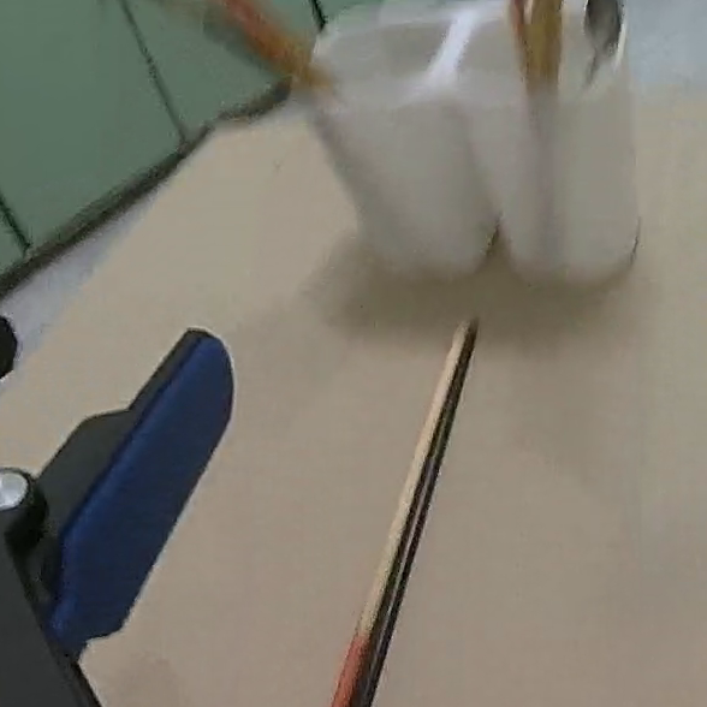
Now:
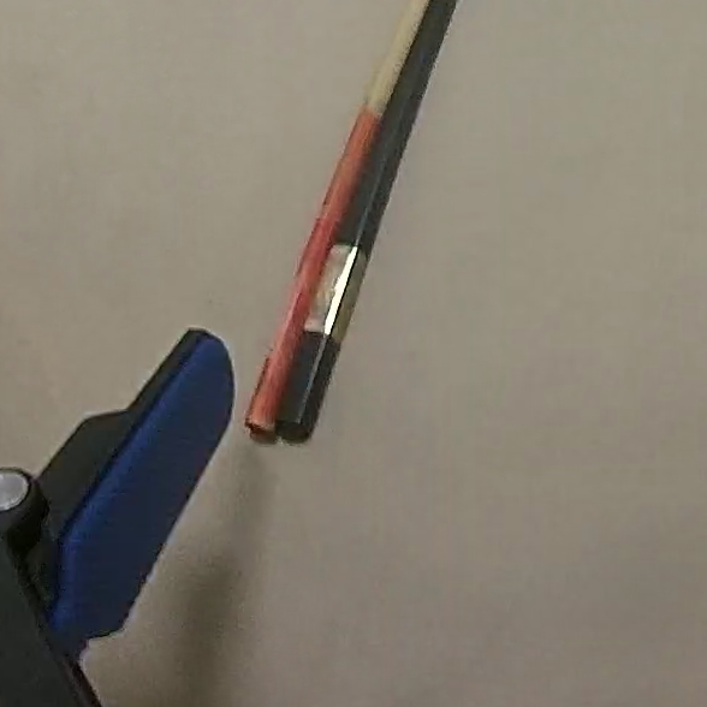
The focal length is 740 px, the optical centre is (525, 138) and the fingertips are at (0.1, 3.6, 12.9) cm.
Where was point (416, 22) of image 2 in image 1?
[390, 563]
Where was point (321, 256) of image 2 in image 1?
out of view
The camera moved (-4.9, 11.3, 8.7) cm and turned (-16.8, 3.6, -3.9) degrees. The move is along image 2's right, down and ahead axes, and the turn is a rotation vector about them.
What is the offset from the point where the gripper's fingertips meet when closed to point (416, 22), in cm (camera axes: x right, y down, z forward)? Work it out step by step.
Same point in image 1: (390, 563)
Lens distortion: too large to triangulate
Estimated depth ~ 19.6 cm
Right of the camera = (x - centre x) * depth / focal length = (416 - 525) * 19.6 / 740 = -2.9 cm
Down from the camera = (y - centre y) * depth / focal length = (22 - 138) * 19.6 / 740 = -3.1 cm
From the fingertips = (right, down, depth) - fingertips = (-2.9, -3.1, 19.6) - (0.1, 3.6, 12.9) = (-3.0, -6.7, 6.7) cm
If I closed now, would that point be between the fingertips? no
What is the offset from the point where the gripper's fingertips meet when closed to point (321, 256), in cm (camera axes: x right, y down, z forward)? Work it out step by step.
Same point in image 1: out of view, so can't triangulate
Estimated depth ~ 15.2 cm
Right of the camera ~ -4.4 cm
Down from the camera ~ 2.5 cm
From the fingertips = (right, down, depth) - fingertips = (-4.4, 2.5, 15.2) - (0.1, 3.6, 12.9) = (-4.5, -1.1, 2.3) cm
If I closed now, would that point be between the fingertips? no
